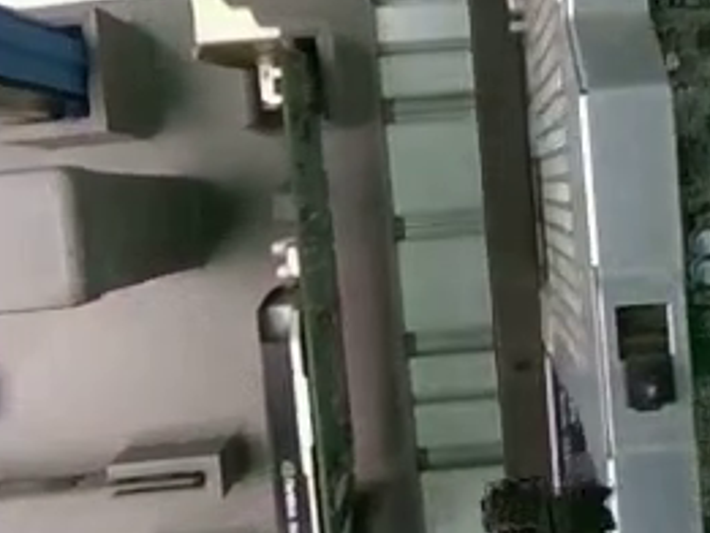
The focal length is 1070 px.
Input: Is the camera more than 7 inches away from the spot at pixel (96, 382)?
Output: Yes.
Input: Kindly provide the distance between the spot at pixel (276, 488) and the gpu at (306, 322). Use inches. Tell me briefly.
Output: About 1.8 inches, straight-line.
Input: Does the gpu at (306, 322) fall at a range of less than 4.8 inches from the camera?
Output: No.
